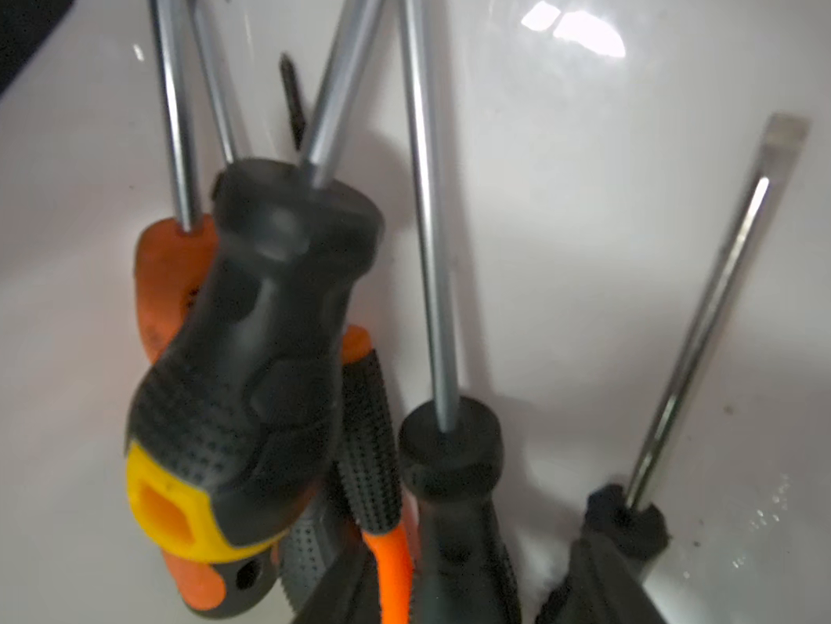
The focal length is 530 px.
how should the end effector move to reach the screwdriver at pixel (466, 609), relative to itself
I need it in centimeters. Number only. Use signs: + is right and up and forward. -0.2, -1.6, +0.4
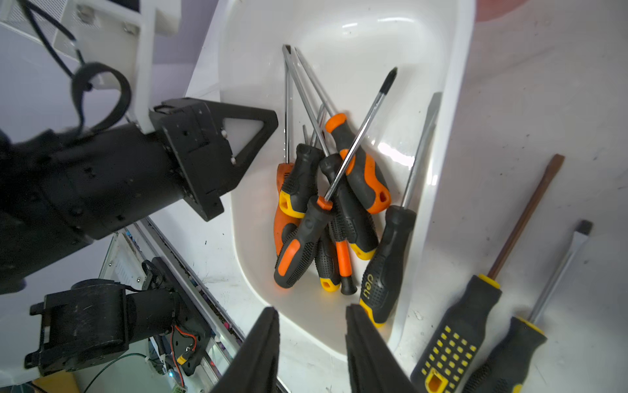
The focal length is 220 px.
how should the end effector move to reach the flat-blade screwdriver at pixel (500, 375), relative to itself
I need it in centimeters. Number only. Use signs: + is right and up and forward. +12.2, -7.3, +1.6
